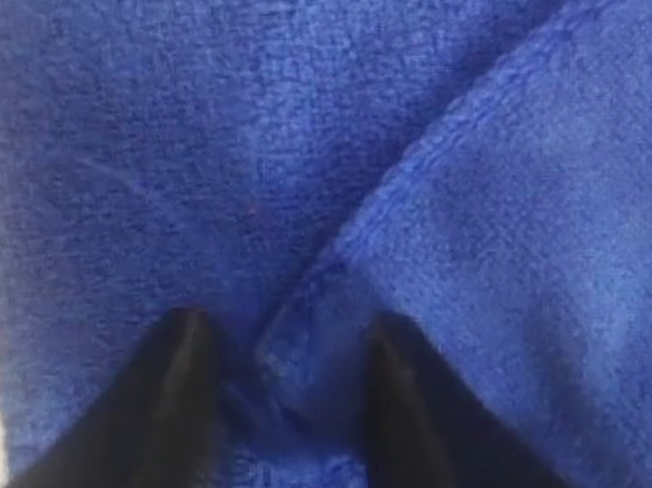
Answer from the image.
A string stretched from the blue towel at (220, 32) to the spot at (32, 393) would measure 2.3 in.
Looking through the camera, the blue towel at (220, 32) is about 4.7 in away.
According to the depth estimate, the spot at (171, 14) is 4.7 in from the camera.
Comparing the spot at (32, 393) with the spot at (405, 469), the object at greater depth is the spot at (32, 393).
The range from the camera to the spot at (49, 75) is 4.6 in.
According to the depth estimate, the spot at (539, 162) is 5.0 in from the camera.
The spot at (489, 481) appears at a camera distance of 3.2 in.
